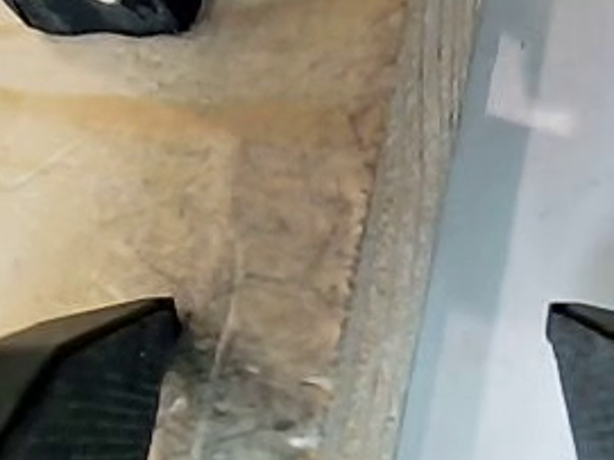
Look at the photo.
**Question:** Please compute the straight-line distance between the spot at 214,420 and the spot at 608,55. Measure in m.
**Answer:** 0.088 metres

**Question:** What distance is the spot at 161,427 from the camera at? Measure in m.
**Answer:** 0.095 metres

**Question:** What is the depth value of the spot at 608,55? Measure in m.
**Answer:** 0.116 metres

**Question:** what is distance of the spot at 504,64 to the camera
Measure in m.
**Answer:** 0.123 metres

